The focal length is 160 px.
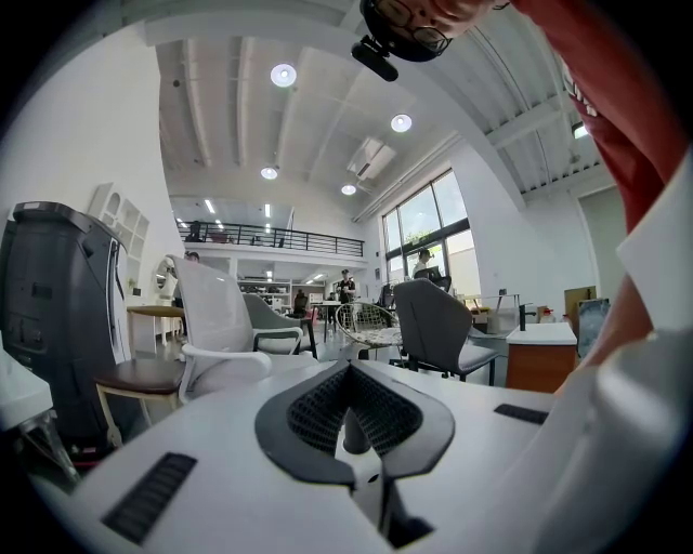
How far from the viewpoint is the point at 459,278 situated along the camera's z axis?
335.0cm

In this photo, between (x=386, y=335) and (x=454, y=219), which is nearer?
(x=386, y=335)

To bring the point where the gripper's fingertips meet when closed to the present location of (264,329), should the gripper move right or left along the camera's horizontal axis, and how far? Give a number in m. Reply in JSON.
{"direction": "left", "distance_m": 0.472}

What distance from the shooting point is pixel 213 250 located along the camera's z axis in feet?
12.525

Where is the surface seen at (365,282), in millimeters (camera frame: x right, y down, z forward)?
(709, 113, 5960)

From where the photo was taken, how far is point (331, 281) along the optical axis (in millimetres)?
5994

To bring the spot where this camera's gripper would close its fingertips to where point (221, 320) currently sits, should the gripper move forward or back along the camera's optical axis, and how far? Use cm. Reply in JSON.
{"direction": "forward", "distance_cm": 44.6}

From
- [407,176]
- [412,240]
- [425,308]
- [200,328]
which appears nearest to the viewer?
[200,328]

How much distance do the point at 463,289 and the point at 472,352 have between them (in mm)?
3325

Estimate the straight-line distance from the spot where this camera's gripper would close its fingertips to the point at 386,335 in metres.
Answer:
1.097

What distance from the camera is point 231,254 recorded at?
4032mm

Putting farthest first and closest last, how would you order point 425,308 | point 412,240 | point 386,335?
point 412,240 → point 386,335 → point 425,308

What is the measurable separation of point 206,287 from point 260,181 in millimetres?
5233

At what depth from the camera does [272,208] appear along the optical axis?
4689 millimetres

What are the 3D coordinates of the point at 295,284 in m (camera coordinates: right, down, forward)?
(-1.715, 0.140, 5.346)

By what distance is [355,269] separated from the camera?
594.8 centimetres

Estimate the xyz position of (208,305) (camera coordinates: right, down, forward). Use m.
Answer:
(-0.520, 0.098, 0.507)

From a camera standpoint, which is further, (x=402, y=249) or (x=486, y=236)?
(x=402, y=249)

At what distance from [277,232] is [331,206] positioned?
6.727 ft

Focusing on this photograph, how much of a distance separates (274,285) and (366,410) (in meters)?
5.195

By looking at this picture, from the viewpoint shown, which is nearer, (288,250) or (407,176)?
(407,176)

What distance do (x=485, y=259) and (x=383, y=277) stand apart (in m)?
3.153

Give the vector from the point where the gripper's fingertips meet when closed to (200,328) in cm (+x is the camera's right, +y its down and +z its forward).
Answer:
(-48.3, 10.6, 31.0)

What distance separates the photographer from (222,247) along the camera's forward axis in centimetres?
390.9

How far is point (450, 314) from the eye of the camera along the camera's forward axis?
0.544 meters

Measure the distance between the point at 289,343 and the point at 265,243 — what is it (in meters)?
4.500

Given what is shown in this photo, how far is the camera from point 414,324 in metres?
0.719
